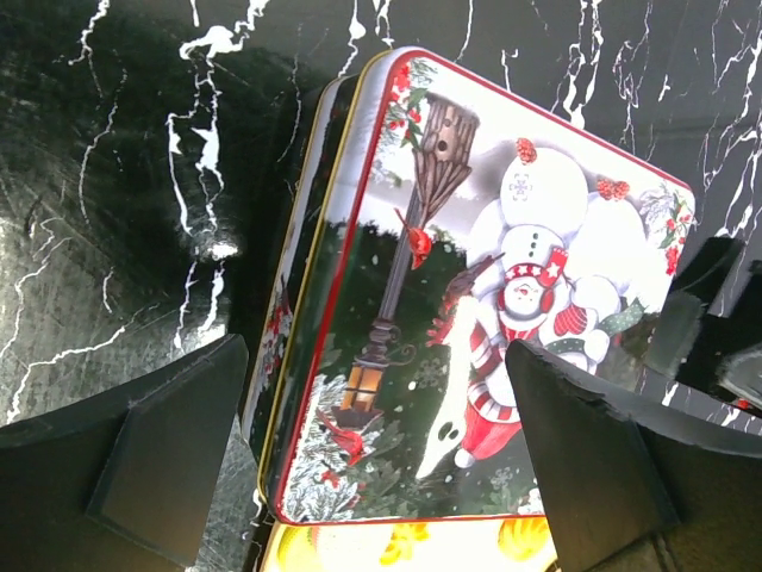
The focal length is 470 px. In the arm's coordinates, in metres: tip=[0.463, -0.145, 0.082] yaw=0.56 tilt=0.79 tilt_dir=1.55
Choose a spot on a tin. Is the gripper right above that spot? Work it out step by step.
Tin: at (500, 238)
Going straight down, the gripper lands at: (366, 343)
Error right in the picture ≈ 0.052 m
Error up in the picture ≈ 0.034 m
Picture right, in the arm's axes = (cos(yaw), sin(yaw)) = (cos(0.56), sin(0.56)) = (0.847, 0.531)
Picture up, in the arm's axes = (-sin(yaw), cos(yaw)) = (-0.531, 0.847)
Move = error right · picture right + error up · picture up = 0.052 · (0.847, 0.531) + 0.034 · (-0.531, 0.847) = (0.026, 0.056) m
Goal = tip + move = (0.463, -0.145) + (0.026, 0.056) = (0.489, -0.089) m
Distance to move = √(0.026² + 0.056²) = 0.062 m
Lined up (within 0.02 m)? 0.062 ≥ 0.02, so no
